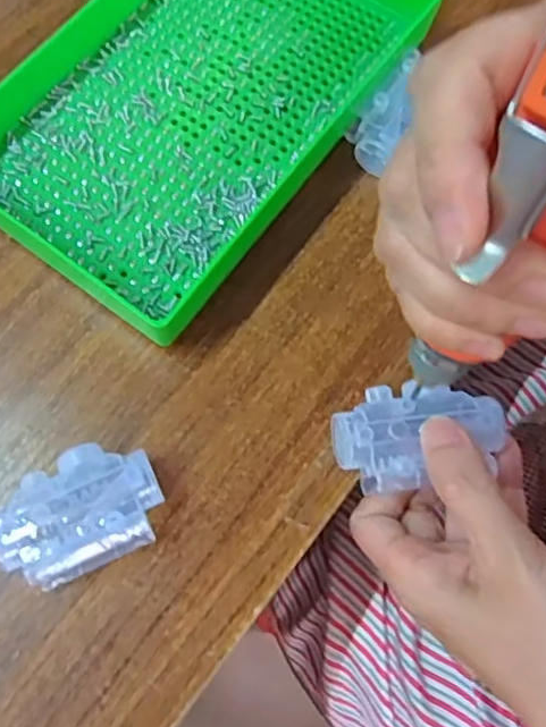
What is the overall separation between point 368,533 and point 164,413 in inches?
4.12

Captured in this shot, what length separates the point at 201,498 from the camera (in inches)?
11.66

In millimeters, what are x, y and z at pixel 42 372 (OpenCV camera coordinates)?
(-110, 4, 307)

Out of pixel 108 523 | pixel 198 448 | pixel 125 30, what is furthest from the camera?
pixel 125 30

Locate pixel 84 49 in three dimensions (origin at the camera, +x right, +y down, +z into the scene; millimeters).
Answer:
(-105, -175, 347)

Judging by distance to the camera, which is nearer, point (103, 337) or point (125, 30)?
point (103, 337)

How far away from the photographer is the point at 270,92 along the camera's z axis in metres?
0.35

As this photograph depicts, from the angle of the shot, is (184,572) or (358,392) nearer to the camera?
(184,572)

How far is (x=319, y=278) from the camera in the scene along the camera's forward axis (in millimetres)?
334

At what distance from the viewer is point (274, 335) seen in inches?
12.72

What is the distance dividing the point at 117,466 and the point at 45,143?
176mm

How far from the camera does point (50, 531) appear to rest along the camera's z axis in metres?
0.26

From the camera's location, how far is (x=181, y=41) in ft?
1.17

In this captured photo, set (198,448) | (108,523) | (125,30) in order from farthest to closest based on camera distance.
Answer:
(125,30), (198,448), (108,523)

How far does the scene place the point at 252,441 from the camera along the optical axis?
0.31 metres

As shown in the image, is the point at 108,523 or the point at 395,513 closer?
the point at 108,523

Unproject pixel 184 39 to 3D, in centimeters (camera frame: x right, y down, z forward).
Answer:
(-5.0, -18.3, 35.6)

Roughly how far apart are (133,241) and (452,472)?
0.584ft

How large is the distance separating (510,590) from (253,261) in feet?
0.60

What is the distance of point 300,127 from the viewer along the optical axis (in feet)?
1.13

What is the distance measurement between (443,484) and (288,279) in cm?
12.5

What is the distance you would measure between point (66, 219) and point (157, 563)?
0.17 m

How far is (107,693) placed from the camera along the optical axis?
0.885ft
